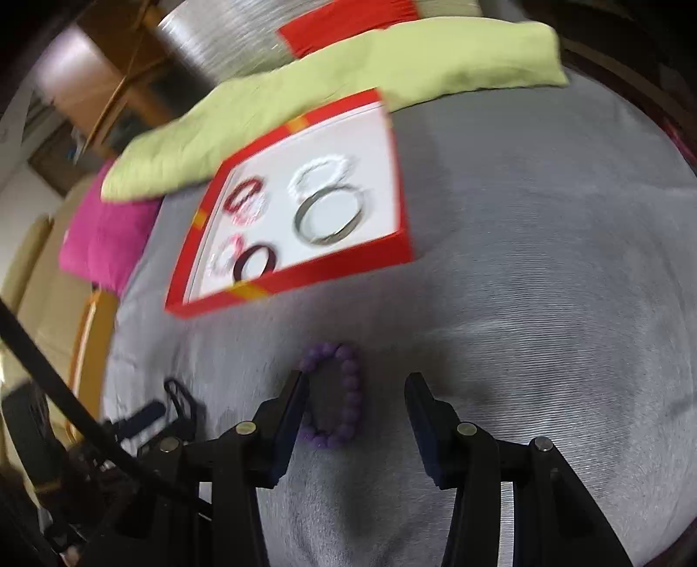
So which is further, the point at (515, 482) or the point at (339, 130)?
point at (339, 130)
Which is at a greater distance from the camera, the point at (313, 97) or the point at (227, 158)?
point at (227, 158)
Guess how far the point at (209, 178) is from the lens. [cm] No need to be exact. Just the number.
38
Quick one: depth of the point at (297, 167)? [cm] No need to be exact. Just the number.
27
Next, the distance between the point at (515, 482) and the point at (339, 130). [cm] No need to be exact. Just the number.
36
Quick one: depth of the point at (509, 107)? [cm] No need to be exact. Just the number.
20
What is the Euclidean distance between the point at (313, 97) and the point at (209, 178)? [cm] No need to be exact. Just the number.
23
